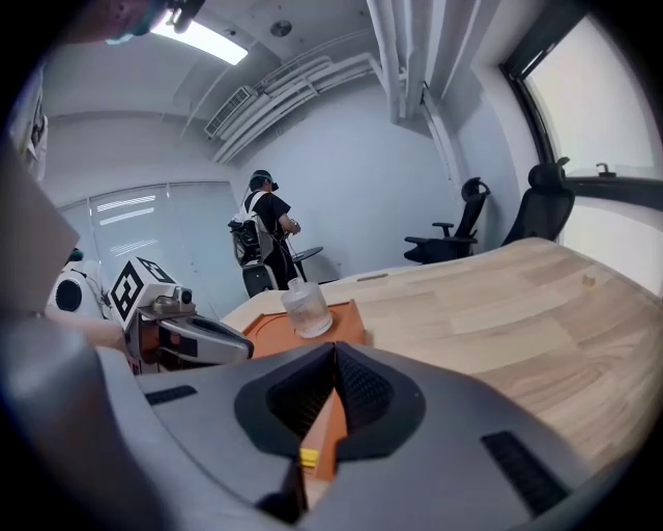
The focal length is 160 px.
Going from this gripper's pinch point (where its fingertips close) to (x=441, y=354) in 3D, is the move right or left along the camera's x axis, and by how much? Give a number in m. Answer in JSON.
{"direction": "right", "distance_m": 0.173}

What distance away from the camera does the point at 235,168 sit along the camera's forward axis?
2.33 meters

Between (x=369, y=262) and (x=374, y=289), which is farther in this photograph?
(x=369, y=262)

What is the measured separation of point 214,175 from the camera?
2005mm

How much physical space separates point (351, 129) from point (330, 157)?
0.47 metres

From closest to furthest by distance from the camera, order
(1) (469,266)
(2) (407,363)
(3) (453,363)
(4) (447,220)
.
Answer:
(2) (407,363), (3) (453,363), (1) (469,266), (4) (447,220)

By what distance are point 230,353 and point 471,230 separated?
1744mm

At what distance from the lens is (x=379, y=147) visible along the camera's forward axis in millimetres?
1638

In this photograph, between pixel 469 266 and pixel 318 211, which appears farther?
pixel 318 211

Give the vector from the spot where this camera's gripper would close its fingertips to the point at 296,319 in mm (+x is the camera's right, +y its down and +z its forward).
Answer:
(-52, 34, 130)

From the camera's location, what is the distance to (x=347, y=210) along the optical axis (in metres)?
2.05

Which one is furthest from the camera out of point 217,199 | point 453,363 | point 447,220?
point 217,199

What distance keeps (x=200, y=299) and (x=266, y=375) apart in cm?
243.2

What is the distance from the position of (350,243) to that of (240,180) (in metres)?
2.29

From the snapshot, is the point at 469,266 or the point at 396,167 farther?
the point at 396,167

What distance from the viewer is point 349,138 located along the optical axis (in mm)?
1704

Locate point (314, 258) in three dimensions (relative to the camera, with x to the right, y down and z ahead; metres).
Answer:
(-0.313, -0.097, 2.470)

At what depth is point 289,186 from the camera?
2.18 m

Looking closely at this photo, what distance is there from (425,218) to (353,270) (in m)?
1.22

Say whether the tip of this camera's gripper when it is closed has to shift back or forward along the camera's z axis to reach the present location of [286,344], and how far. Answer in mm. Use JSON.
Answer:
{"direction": "forward", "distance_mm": 135}

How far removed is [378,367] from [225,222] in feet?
9.32

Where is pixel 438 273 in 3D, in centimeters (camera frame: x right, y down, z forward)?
(31.8, 2.6, 42.4)

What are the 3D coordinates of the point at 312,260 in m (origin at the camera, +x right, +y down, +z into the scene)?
(-0.350, -0.065, 2.494)

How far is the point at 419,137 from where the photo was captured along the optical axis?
1440mm

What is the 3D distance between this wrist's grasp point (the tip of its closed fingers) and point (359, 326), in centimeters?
19.7

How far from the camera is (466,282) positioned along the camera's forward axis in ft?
1.07

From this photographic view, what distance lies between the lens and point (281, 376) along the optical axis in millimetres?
67
